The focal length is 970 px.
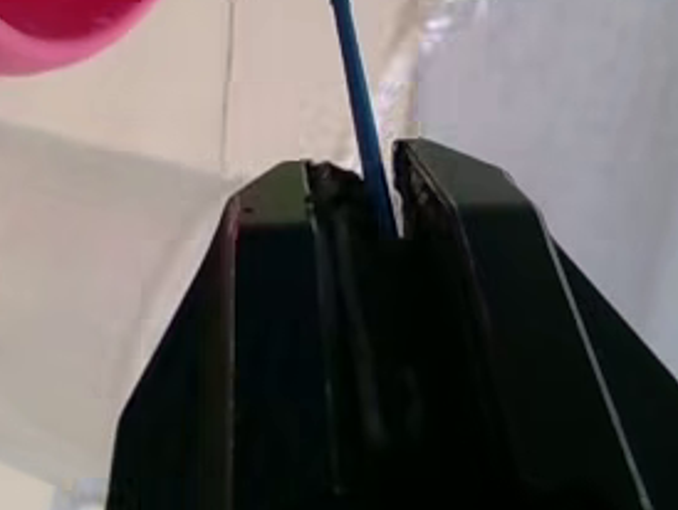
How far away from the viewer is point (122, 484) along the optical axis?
0.065m

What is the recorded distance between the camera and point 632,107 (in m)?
0.824

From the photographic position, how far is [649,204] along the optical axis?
863mm

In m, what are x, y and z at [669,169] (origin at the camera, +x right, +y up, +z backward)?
(0.284, 0.075, -0.841)

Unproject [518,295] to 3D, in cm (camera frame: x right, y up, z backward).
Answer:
(1.2, -0.3, -6.7)

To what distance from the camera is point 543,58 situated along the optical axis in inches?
32.39

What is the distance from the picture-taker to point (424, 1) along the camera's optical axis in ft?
2.559

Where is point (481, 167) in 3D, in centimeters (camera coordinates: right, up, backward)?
(1.2, 0.8, -8.4)

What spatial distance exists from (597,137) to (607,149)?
0.047ft

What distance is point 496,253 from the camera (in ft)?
0.227

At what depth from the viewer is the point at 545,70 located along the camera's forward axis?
32.62 inches

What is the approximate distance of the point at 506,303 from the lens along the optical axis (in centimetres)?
6.7

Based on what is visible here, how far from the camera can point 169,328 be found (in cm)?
7.1
